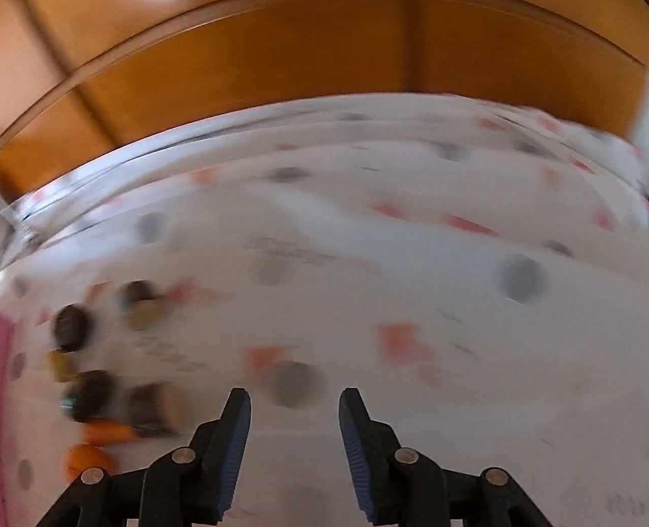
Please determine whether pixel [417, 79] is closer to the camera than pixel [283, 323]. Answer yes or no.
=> no
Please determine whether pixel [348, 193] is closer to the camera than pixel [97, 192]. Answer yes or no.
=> yes
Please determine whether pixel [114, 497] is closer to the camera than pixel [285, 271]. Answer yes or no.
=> yes
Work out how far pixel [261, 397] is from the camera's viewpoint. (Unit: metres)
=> 0.172 m
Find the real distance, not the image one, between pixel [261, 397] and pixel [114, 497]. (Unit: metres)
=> 0.127 m
